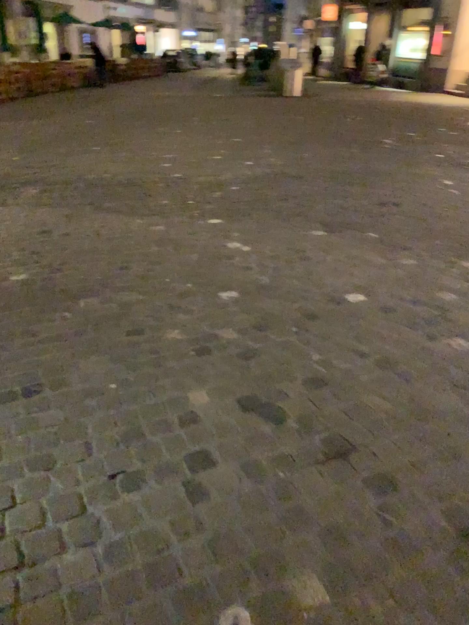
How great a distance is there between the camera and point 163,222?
4.03 m

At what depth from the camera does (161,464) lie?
1707 millimetres

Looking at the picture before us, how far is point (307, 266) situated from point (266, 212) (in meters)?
1.14

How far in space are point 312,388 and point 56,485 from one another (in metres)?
1.02

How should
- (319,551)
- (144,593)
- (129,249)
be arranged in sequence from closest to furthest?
(144,593)
(319,551)
(129,249)

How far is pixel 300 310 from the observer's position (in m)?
2.71

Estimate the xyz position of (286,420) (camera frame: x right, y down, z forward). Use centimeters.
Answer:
(19, 42, 192)

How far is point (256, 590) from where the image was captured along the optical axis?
4.30 feet

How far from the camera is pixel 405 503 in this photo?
5.17 ft

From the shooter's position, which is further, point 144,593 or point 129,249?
point 129,249

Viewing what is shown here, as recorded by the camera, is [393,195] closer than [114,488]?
No

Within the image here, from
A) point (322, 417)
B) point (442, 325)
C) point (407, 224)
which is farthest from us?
point (407, 224)

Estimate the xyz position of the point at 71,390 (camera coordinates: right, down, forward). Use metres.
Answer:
(-0.65, 0.34, 2.07)

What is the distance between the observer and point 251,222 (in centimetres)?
403

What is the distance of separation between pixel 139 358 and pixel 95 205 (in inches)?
100

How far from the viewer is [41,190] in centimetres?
485

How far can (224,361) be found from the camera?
2.27m

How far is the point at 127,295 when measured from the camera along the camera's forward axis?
2871 mm

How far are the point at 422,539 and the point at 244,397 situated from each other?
0.82 meters

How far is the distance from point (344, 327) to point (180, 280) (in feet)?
3.36

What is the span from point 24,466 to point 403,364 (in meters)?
1.56

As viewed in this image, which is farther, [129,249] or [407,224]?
[407,224]

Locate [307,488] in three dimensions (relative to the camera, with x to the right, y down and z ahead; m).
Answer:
(0.23, 0.57, 1.62)
